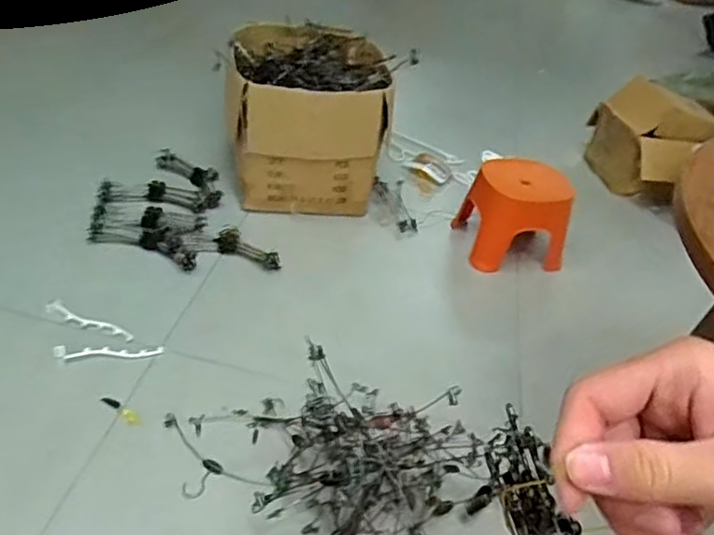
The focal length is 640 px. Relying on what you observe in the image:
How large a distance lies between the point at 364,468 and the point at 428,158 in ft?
4.008

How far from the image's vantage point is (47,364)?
4.116 ft

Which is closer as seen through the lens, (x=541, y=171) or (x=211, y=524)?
(x=211, y=524)

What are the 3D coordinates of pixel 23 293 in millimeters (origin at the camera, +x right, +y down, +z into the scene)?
(-733, 57, 1404)

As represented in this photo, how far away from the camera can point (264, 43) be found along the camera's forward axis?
1843 millimetres

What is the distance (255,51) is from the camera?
6.101ft

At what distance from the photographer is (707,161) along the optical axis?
2.538 feet

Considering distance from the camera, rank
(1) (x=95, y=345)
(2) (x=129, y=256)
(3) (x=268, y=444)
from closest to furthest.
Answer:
(3) (x=268, y=444), (1) (x=95, y=345), (2) (x=129, y=256)

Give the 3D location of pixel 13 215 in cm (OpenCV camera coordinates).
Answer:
(-92.8, -14.0, 172.5)

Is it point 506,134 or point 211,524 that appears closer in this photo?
point 211,524

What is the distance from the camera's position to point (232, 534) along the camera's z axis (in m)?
1.036

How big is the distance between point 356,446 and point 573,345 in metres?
0.765

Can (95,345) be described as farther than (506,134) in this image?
No

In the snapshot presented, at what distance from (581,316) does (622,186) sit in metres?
0.657

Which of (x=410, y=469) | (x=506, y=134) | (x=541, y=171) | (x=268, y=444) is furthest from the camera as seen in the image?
(x=506, y=134)

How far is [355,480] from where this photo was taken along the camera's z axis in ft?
3.291

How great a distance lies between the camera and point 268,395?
1273 mm

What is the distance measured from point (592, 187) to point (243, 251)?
1249mm

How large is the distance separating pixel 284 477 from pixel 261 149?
2.801 ft

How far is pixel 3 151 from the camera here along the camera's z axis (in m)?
1.880

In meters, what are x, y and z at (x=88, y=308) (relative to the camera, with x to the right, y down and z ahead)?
(-0.581, 0.088, 1.381)

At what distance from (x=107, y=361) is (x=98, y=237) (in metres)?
0.425

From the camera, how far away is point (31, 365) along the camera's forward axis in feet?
4.100
